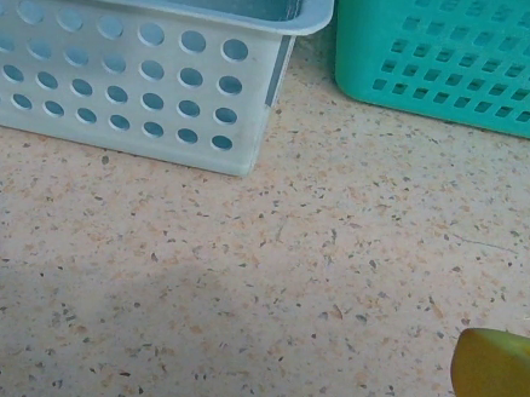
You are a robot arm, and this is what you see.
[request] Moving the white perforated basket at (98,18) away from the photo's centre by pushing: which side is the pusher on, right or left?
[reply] right
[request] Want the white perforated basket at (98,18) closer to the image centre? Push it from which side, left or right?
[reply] left
